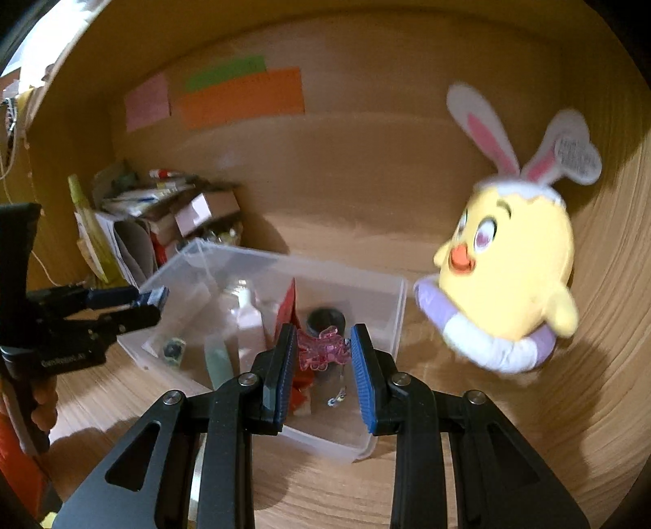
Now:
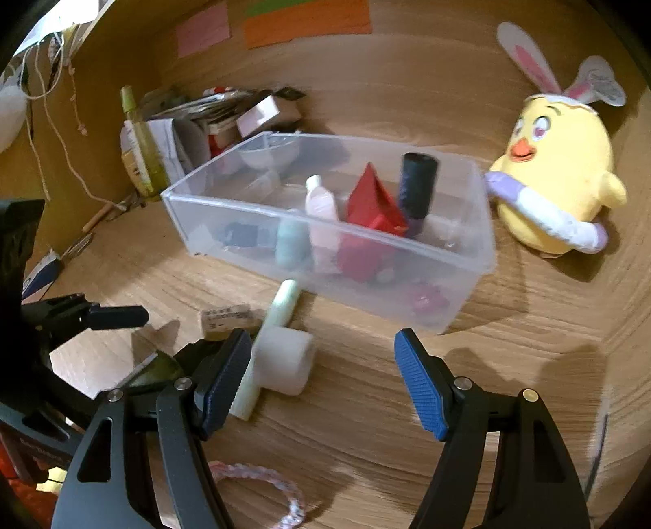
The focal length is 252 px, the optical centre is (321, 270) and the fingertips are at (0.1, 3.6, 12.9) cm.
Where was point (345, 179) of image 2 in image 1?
[279, 281]
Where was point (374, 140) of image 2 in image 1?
[297, 258]
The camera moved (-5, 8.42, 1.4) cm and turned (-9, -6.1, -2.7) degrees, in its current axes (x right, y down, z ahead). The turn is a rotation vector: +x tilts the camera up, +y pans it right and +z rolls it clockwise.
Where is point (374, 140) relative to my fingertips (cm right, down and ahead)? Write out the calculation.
Same point in image 1: (297, 258)
Lens distortion: too large to triangulate
Depth ≈ 23.3 cm
Right of the camera ≈ 5.6 cm
Down from the camera ≈ -13.5 cm
From the fingertips = (right, down, depth) − fingertips = (5.6, -13.5, 23.3) − (0.1, 3.6, 12.9) = (5.5, -17.1, 10.4) cm
Between the fingers? no
